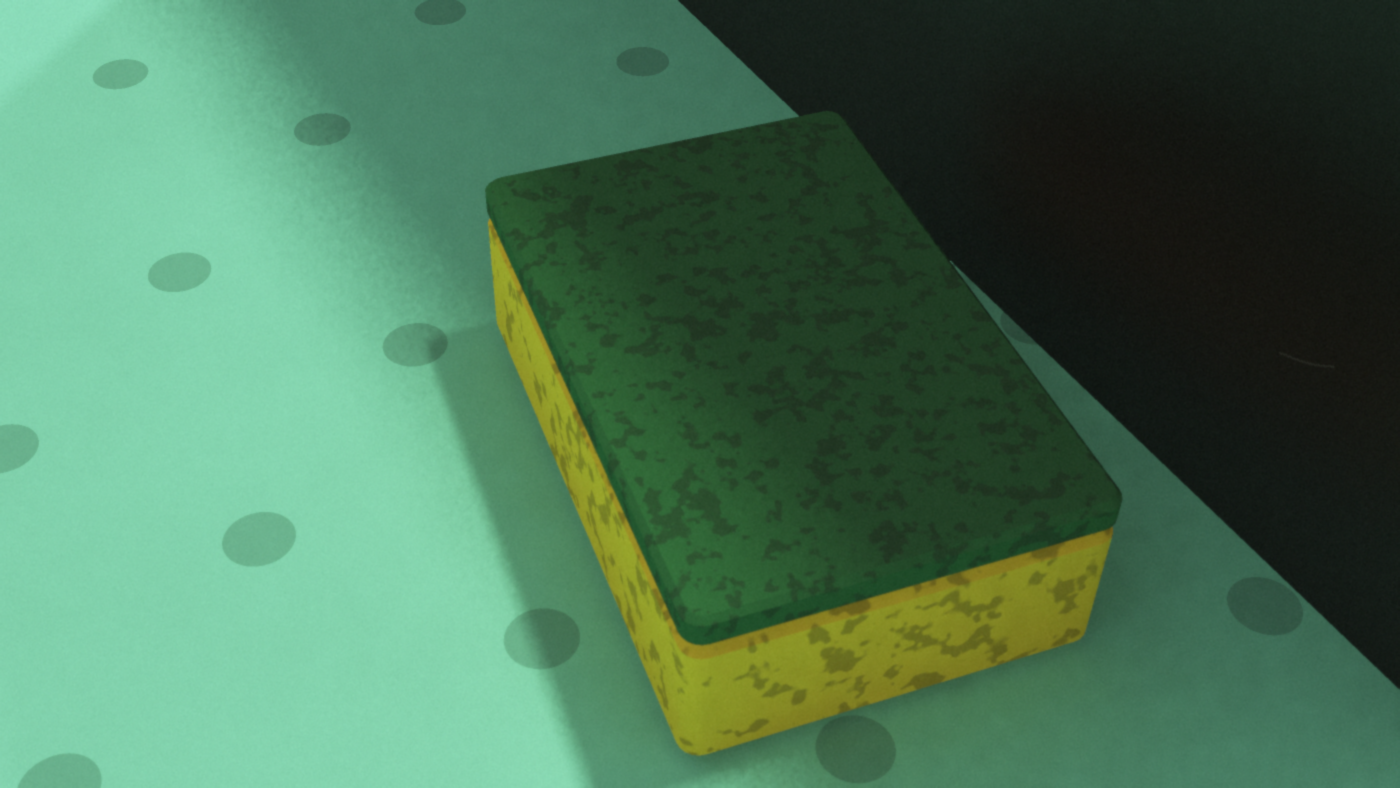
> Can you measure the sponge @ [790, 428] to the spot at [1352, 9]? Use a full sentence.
The sponge @ [790, 428] and the spot at [1352, 9] sit about 93 mm from each other.
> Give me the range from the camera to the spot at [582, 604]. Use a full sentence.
The picture puts the spot at [582, 604] at a depth of 262 mm.
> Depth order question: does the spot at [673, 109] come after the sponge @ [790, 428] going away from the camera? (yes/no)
Yes.
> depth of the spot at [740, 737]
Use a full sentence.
The distance from the camera to the spot at [740, 737] comes out to 240 mm.
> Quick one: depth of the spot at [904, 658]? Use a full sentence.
From where the picture was taken, the spot at [904, 658] is about 242 mm away.
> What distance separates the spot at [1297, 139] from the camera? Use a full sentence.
From the lens, the spot at [1297, 139] is about 233 mm away.
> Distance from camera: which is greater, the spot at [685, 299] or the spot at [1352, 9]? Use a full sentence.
Comparing the spot at [1352, 9] and the spot at [685, 299], the more distant object is the spot at [685, 299].
